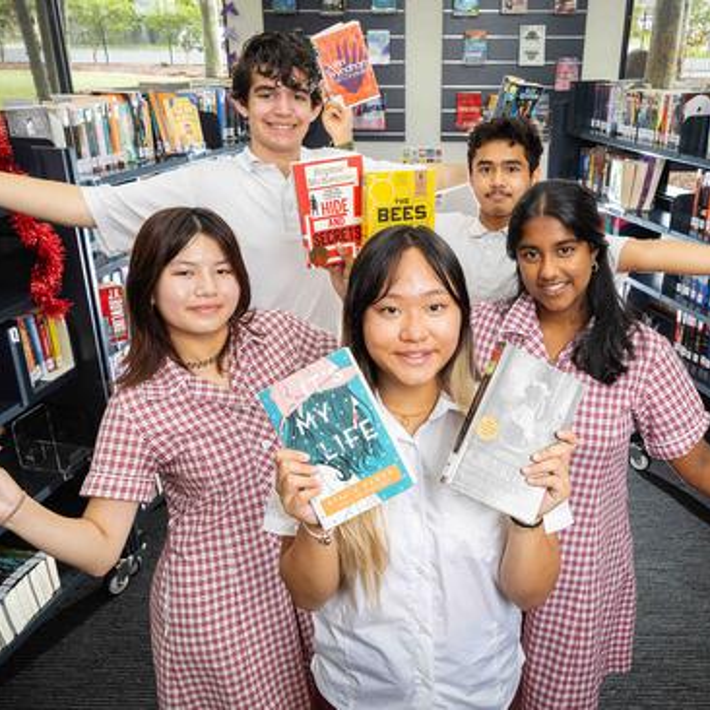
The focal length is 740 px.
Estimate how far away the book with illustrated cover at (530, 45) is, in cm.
634.0
